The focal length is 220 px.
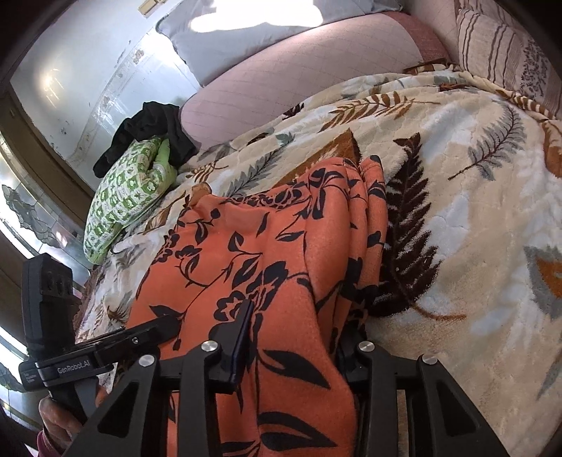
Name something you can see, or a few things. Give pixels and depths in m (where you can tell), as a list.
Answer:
- green patterned pillow (123,196): 0.466 m
- garment (281,246)
- pink padded backrest (281,70): 0.362 m

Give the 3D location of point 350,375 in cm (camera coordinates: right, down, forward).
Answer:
(2.5, 4.8, 6.8)

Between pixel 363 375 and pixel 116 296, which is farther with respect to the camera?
pixel 116 296

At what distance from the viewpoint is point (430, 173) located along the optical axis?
16.8cm

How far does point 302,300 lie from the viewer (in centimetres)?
8.5

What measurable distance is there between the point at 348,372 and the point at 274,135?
409mm

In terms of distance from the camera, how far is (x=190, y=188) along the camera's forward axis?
0.49 meters

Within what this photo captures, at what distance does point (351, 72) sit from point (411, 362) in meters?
0.50

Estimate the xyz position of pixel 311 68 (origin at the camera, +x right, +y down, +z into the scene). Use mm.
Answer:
(58, -385, 344)

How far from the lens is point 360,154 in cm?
23.9

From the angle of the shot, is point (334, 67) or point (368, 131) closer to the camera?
point (368, 131)

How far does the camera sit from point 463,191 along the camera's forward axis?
13.7 cm

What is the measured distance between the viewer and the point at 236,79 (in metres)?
0.40

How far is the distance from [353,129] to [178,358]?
1.056ft

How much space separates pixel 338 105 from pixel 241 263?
0.35m

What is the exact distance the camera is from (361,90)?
33.0 centimetres

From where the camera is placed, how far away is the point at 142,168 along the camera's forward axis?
0.46m

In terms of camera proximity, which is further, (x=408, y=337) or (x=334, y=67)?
(x=334, y=67)
